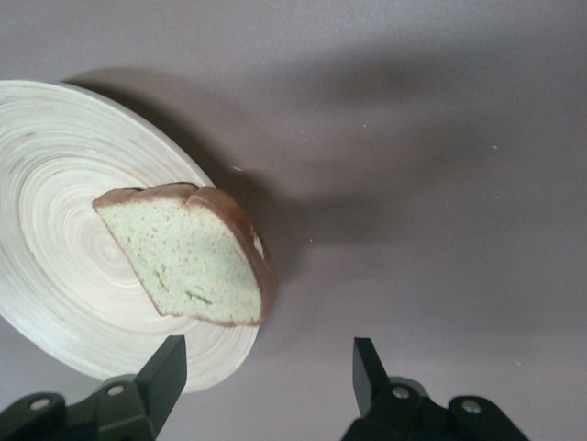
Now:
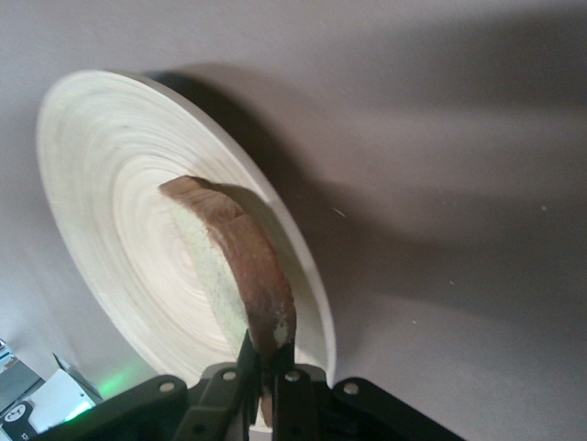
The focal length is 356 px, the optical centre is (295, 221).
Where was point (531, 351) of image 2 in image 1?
[386, 230]
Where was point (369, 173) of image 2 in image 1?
[251, 129]
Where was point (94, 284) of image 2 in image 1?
[9, 312]
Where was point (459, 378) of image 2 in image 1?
[351, 272]
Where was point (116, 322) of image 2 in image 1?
[42, 345]
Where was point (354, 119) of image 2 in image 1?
[232, 91]
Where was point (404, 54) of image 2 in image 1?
[255, 39]
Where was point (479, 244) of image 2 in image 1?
[335, 162]
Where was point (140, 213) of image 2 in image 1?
[54, 221]
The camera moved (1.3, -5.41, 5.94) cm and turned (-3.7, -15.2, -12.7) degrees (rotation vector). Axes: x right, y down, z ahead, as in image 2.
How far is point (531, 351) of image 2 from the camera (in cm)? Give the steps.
Same point in image 1: (386, 230)
Lens distortion: small
With the camera's turn undone = (386, 230) rotated by (3.7, 15.2, 12.7) degrees = (493, 240)
Parallax in y = 240 - 351 = -111 px
Pixels from centre = 240 - 221 = 19 px
Depth = (focal length * move down - pixels from centre * move ahead) / parallax = (356 * (-5.41) - 19 * 5.94) / (-111) = (-1925.96 - 112.86) / (-111) = -2038.82 / (-111) = 18.4 cm
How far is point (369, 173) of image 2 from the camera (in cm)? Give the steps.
Same point in image 1: (251, 129)
Lens distortion: small
With the camera's turn undone = (251, 129) rotated by (3.7, 15.2, 12.7) degrees = (370, 106)
Parallax in y = 106 - 173 = -67 px
Pixels from centre = 106 - 221 = -115 px
Depth = (focal length * move down - pixels from centre * move ahead) / parallax = (356 * (-5.41) - (-115) * 5.94) / (-67) = (-1925.96 - (-683.1)) / (-67) = -1242.86 / (-67) = 18.6 cm
